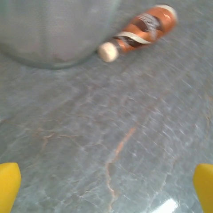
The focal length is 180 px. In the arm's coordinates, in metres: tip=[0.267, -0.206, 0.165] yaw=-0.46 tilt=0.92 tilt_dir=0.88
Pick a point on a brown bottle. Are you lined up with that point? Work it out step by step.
Brown bottle: pixel (142, 25)
Going straight down, the gripper lands at: (75, 181)
Error right in the picture ~ 0.094 m
Error up in the picture ~ 0.249 m
Picture right, in the arm's axes = (cos(yaw), sin(yaw)) = (cos(-0.46), sin(-0.46)) = (0.896, -0.444)
Picture up, in the arm's axes = (-sin(yaw), cos(yaw)) = (0.444, 0.896)
Move = error right * picture right + error up * picture up = 0.094 * (0.896, -0.444) + 0.249 * (0.444, 0.896) = (0.195, 0.181) m
Goal = tip + move = (0.267, -0.206) + (0.195, 0.181) = (0.462, -0.025) m
Distance to move = sqrt(0.195**2 + 0.181**2) = 0.266 m
Lined up (within 0.02 m)? 0.266 >= 0.02, so no
